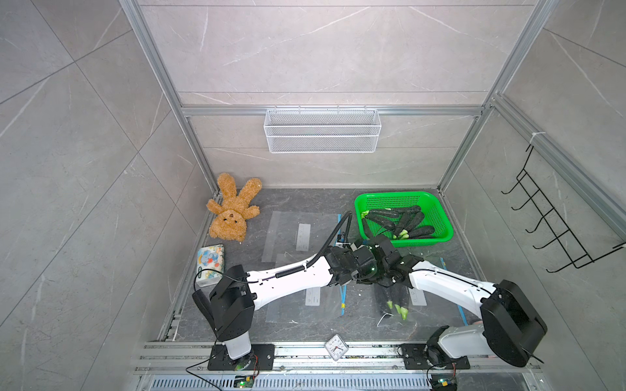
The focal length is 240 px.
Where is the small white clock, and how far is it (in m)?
(336, 347), 0.754 m
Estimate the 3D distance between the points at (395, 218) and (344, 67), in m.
0.655
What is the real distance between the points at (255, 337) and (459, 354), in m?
0.604
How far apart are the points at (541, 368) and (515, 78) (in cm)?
95.7
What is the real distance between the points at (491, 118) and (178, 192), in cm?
127.8
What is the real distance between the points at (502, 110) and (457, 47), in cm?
26.7
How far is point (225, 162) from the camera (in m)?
1.145
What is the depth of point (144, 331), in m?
0.770
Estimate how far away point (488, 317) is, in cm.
43.4
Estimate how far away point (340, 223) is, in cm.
59.6
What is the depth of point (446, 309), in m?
0.850
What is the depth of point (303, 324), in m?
0.820
